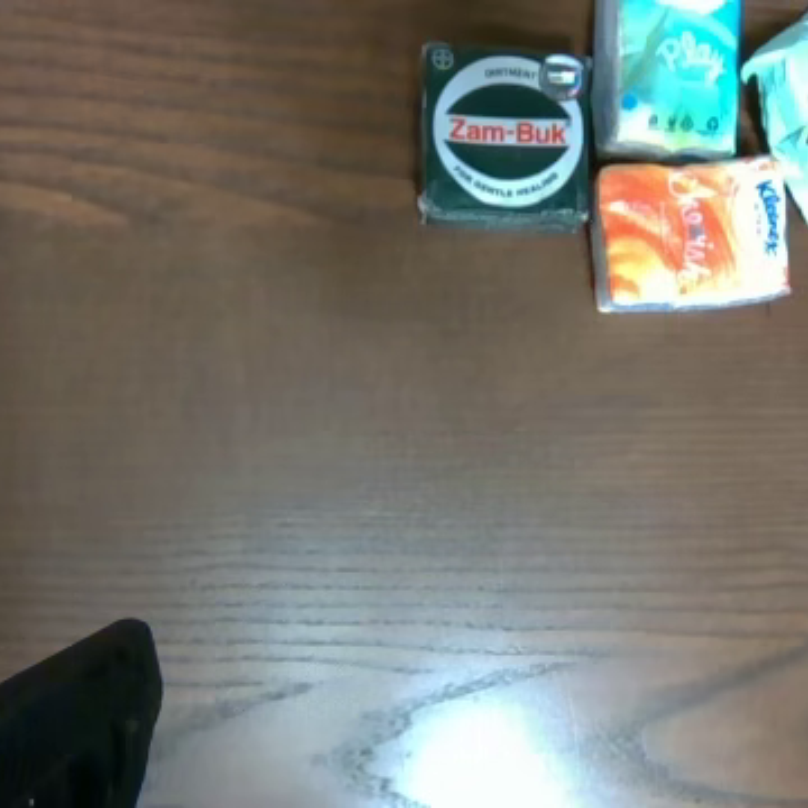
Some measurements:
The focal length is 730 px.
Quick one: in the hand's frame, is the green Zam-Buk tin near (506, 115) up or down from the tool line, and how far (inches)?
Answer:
up by 2.0
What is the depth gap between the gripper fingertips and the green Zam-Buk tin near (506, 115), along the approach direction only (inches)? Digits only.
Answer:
8.6
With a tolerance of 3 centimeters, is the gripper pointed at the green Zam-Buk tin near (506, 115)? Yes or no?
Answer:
No
